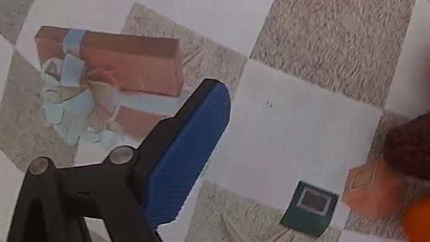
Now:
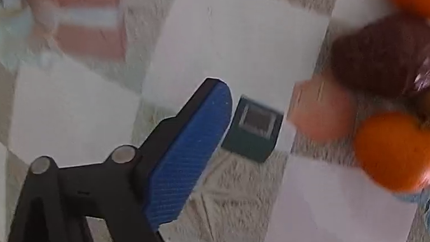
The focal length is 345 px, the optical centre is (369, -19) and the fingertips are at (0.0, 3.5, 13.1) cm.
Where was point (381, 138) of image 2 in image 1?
[428, 216]
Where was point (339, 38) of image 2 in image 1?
[391, 130]
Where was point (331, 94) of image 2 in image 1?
[383, 178]
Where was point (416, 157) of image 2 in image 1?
out of view
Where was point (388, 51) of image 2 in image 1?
out of view
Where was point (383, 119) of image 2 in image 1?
out of view
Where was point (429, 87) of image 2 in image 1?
out of view
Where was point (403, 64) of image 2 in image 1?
out of view
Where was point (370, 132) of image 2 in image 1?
[418, 210]
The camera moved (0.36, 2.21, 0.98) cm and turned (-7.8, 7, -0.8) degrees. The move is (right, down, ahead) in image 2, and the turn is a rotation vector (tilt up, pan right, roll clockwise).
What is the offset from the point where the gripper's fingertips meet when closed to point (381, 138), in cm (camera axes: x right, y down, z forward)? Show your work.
In image 1: (428, 216)
Lens distortion: too large to triangulate
Depth by eye ≈ 11.7 cm
Right of the camera ≈ 0.4 cm
Down from the camera ≈ 5.8 cm
Offset = (right, down, depth) - fingertips = (0.4, 5.8, 11.7) - (0.0, 3.5, 13.1) = (0.4, 2.3, -1.4) cm
Would closing now pinch that exact spot? no
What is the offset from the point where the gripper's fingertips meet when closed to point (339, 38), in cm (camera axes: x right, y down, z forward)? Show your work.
In image 1: (391, 130)
Lens distortion: too large to triangulate
Depth by eye ≈ 13.4 cm
Right of the camera = (x - centre x) × depth / focal length = (339 - 369) × 13.4 / 345 = -1.2 cm
Down from the camera = (y - centre y) × depth / focal length = (38 - (-19)) × 13.4 / 345 = 2.2 cm
Offset = (right, down, depth) - fingertips = (-1.2, 2.2, 13.4) - (0.0, 3.5, 13.1) = (-1.2, -1.3, 0.3) cm
Would closing now pinch that exact spot? maybe
